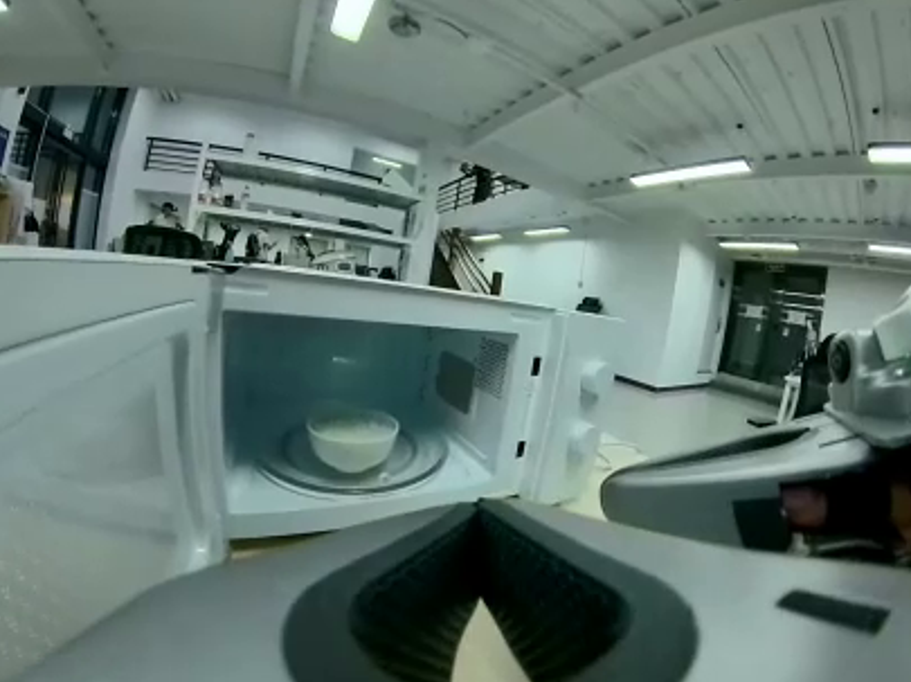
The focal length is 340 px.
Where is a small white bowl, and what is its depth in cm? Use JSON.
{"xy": [349, 440], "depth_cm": 33.2}
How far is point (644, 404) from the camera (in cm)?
402.1
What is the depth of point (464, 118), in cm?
336.2
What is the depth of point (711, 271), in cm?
503.1
